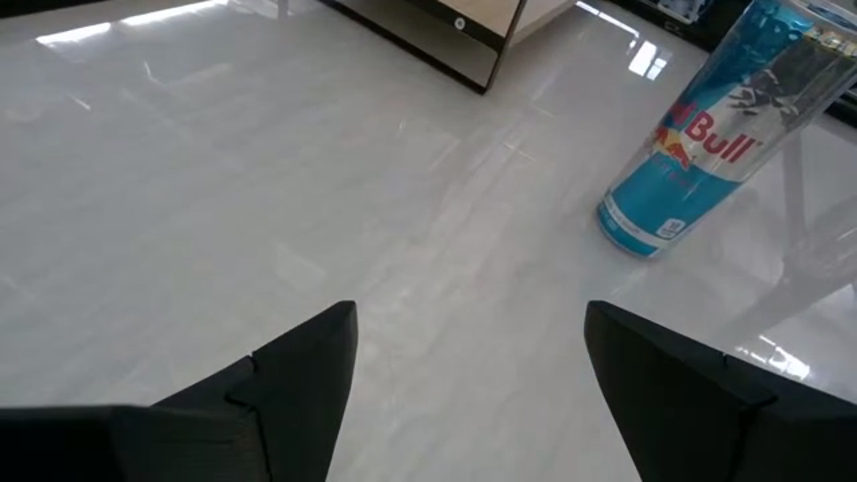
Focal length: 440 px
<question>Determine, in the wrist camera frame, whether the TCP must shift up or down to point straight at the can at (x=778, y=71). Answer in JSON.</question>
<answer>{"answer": "up"}</answer>
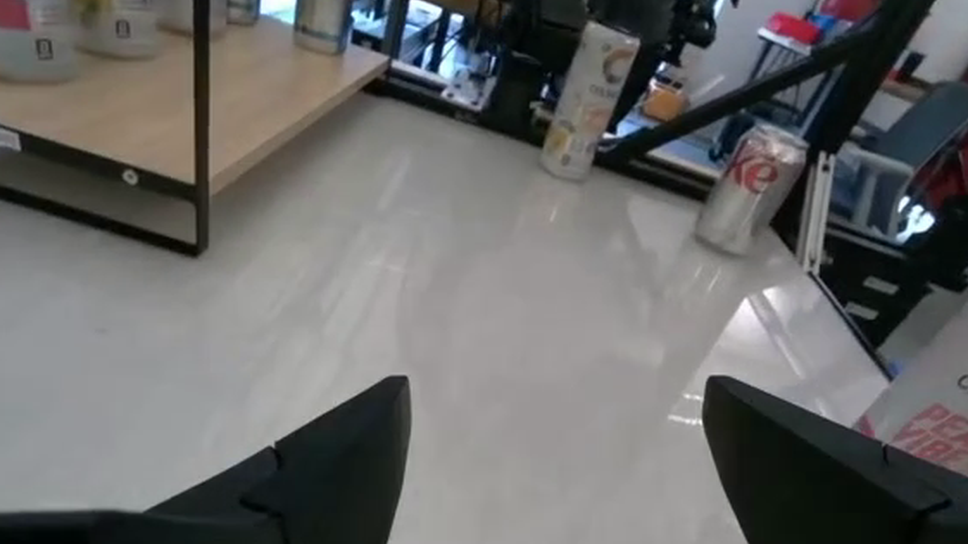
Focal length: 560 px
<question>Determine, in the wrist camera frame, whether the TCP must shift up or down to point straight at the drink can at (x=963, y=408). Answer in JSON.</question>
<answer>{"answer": "down"}</answer>
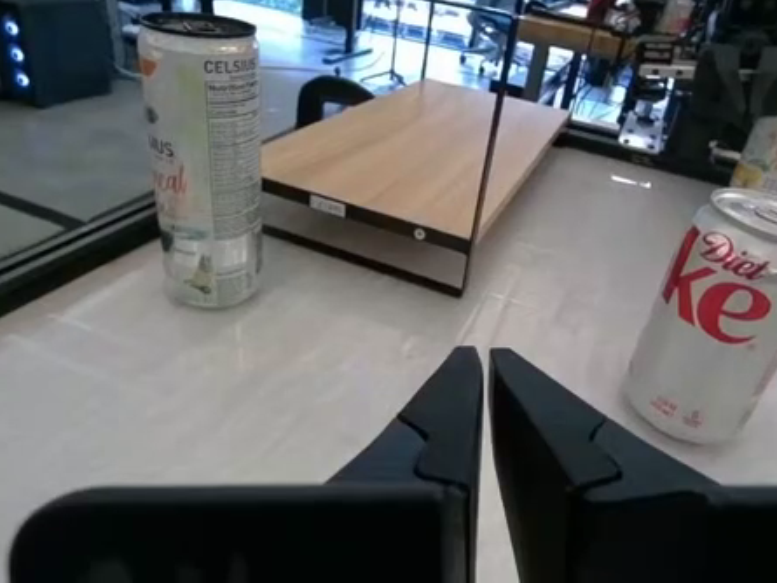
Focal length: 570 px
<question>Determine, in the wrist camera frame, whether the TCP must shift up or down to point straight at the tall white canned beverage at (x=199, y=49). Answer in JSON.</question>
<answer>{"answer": "up"}</answer>
